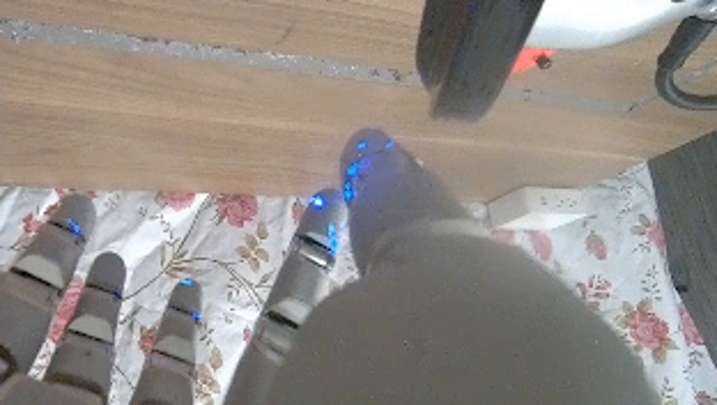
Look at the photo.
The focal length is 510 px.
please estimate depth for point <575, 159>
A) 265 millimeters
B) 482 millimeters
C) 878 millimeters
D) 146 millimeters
C
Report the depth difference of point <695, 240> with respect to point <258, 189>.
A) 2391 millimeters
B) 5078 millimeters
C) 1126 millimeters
C
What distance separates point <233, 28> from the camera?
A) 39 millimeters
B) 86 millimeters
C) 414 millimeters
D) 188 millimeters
C
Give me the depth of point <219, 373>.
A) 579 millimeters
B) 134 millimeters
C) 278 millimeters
A
